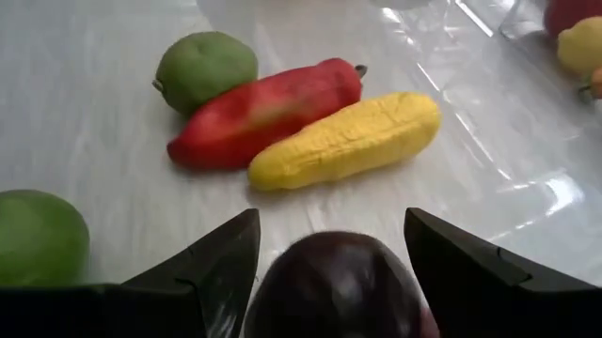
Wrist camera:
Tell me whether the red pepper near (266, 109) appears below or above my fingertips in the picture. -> The red pepper near (266, 109) appears above the fingertips in the picture.
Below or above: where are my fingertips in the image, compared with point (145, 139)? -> In the image, the fingertips are below point (145, 139).
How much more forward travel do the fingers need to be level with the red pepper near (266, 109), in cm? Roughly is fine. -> Measured along the approach axis, the fingertips are short of the red pepper near (266, 109) by 9 centimeters.
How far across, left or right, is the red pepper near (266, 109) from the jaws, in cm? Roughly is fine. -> The lateral offset of the red pepper near (266, 109) from the gripper fingertips is 3 centimeters to the left.
